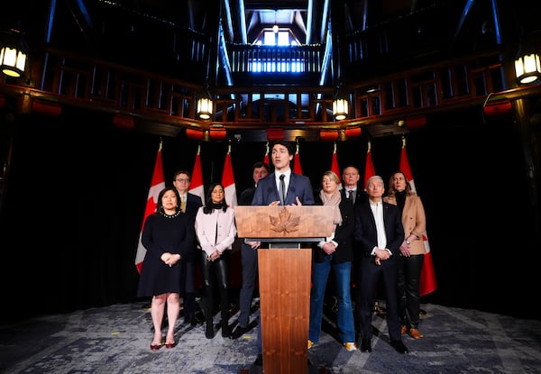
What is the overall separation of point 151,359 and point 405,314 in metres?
2.57

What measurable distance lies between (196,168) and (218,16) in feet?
11.0

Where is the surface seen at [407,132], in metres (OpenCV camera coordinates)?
(2.13, -0.84, 4.25)

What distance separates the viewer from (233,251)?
409 centimetres

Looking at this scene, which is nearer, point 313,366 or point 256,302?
point 313,366

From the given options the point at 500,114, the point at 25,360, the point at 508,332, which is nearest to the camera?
the point at 25,360

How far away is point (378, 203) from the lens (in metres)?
2.58

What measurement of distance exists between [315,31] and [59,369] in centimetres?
883

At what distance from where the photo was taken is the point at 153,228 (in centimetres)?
260

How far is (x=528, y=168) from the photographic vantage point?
3.37 meters

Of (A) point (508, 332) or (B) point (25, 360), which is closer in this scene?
(B) point (25, 360)

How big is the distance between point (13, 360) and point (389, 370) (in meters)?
3.08

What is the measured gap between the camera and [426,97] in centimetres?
404

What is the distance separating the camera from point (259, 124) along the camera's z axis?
14.5 ft

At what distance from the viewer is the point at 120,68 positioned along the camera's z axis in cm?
402

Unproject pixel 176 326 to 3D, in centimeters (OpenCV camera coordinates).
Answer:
(-106, 157, 307)

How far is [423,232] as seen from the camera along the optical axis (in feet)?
9.91

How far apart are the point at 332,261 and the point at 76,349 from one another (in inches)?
97.9

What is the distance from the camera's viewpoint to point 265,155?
476cm

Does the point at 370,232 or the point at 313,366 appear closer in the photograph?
the point at 313,366

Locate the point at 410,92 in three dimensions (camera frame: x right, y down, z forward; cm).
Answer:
(214, -144, 416)

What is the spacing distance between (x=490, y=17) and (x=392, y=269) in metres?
5.44

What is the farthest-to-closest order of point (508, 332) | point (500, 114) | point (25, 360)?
point (500, 114)
point (508, 332)
point (25, 360)
